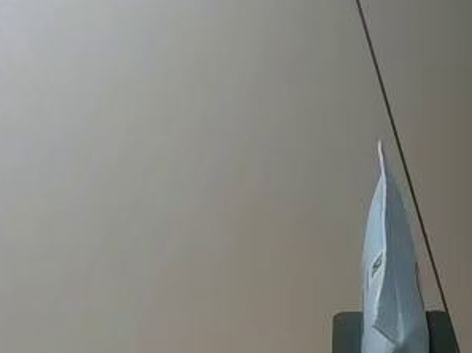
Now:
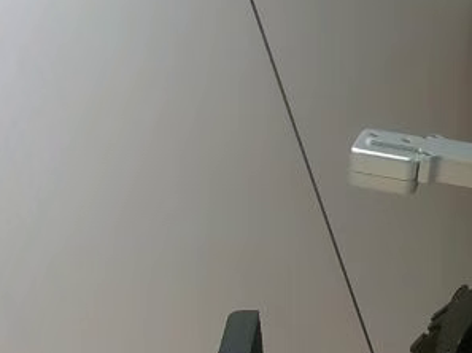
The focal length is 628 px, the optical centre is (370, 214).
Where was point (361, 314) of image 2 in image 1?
[450, 308]
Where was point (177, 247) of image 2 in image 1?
[279, 233]
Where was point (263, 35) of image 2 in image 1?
[364, 31]
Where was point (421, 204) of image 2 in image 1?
out of view
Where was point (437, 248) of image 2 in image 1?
out of view
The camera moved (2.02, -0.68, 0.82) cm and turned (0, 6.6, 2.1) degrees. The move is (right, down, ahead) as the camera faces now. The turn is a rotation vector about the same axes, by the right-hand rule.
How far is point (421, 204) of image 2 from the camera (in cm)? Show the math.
In image 1: out of view, so can't triangulate
Depth: about 76.8 cm
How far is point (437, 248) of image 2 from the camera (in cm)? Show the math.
In image 1: out of view, so can't triangulate
Depth: about 78.1 cm
